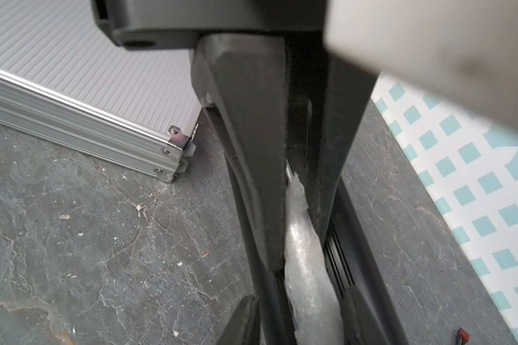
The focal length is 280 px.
Operator: How far is the silver case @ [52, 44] laterally from where the fingertips are? (in centimetres) Number only. Count right as positive.
Robot: -21.1
Operator: What distance is the wrapped handle from the robot's fingertips? (in centimetres) Number only.
Robot: 0.7
Operator: By how much should the gripper move forward to bring its tips level with the silver case? (in centimetres) Number only.
Robot: 19.0
Operator: If I want the jaws centered on the silver case vertically in the wrist view, how far up or down do I go? (in centimetres) Number only. Count up as positive.
Robot: 6.2
